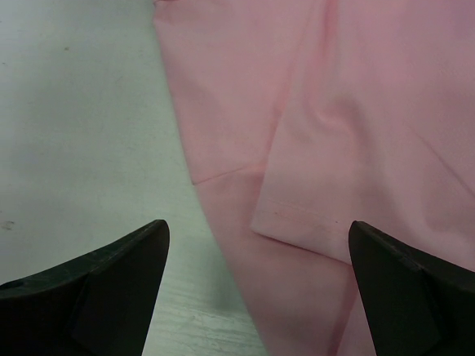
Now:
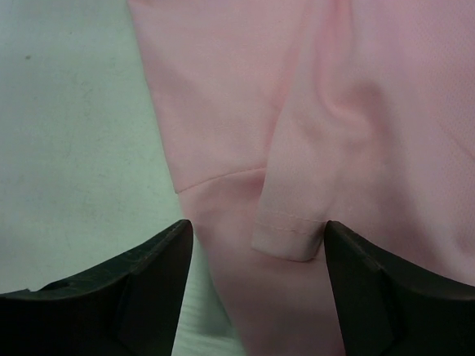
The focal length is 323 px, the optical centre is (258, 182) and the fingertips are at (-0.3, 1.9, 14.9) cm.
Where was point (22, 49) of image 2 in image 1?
[62, 41]
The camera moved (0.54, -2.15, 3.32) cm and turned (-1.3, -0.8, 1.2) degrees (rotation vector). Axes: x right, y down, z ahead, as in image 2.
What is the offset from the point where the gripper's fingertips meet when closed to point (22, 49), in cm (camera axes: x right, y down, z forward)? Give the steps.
Same point in image 1: (62, 41)
Lens distortion: small
With the camera's turn undone = (62, 41) rotated by (1.3, 0.8, -1.2) degrees = (63, 38)
Disparity in x = 63 − 22 = 41 px
Pixels from centre = 63 − 258 = -195 px
Depth = (focal length × move right − pixels from centre × move ahead) / disparity = (323 × 0.54 − (-195) × 3.32) / 41 = (174.42 − (-647.4)) / 41 = 821.82 / 41 = 20.0 cm
Right of the camera ≈ -14.9 cm
Down from the camera ≈ -8.4 cm
Offset = (right, down, depth) − fingertips = (-14.9, -8.4, 20.0) − (-0.3, 1.9, 14.9) = (-14.6, -10.3, 5.1) cm
Is that point where the fingertips would close? no
